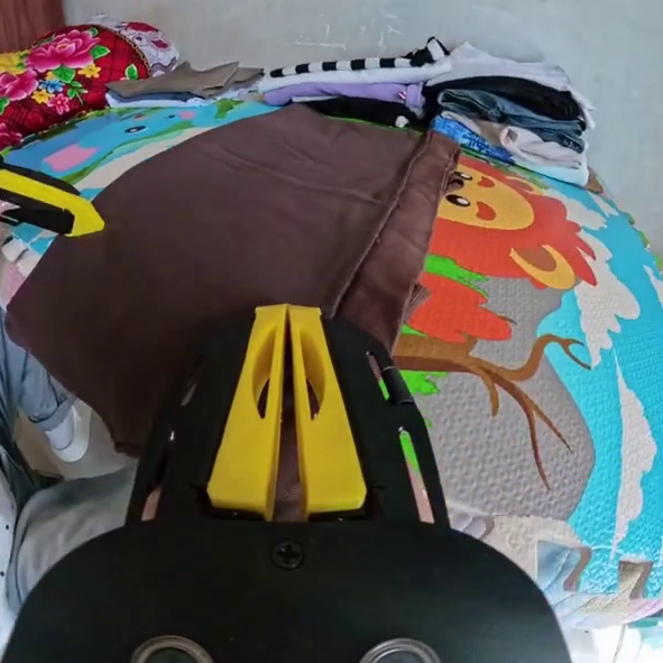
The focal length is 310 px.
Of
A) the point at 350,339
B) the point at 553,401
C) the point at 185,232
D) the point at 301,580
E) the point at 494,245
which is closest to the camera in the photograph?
the point at 301,580

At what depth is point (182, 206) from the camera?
26.2cm

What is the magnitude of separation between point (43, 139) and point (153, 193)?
67.4cm

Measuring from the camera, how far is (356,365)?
93mm

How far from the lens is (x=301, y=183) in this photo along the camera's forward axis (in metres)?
0.323

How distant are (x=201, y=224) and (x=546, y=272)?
336 mm

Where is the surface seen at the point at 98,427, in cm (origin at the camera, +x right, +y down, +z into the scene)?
(-61.9, 27.5, 67.8)

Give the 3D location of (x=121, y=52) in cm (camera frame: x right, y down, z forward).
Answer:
(-66.7, -93.3, 62.7)

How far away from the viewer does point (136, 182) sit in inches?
10.90

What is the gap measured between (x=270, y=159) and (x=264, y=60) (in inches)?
33.32

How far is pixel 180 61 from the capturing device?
0.843 meters

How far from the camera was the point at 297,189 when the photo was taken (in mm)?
314

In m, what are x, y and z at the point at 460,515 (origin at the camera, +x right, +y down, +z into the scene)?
(0.068, 0.094, 0.142)

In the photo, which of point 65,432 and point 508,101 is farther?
point 65,432

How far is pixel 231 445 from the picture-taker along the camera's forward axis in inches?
2.68

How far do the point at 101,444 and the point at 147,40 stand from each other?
1.353 meters

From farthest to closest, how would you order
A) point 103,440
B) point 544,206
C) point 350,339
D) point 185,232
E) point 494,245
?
1. point 103,440
2. point 544,206
3. point 494,245
4. point 185,232
5. point 350,339

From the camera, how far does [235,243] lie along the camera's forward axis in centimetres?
24.0

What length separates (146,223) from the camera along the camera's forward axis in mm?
240

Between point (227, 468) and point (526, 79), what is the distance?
0.713 meters

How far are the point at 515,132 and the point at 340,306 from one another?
55.3 cm

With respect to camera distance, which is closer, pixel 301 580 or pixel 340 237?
pixel 301 580

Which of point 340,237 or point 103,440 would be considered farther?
point 103,440
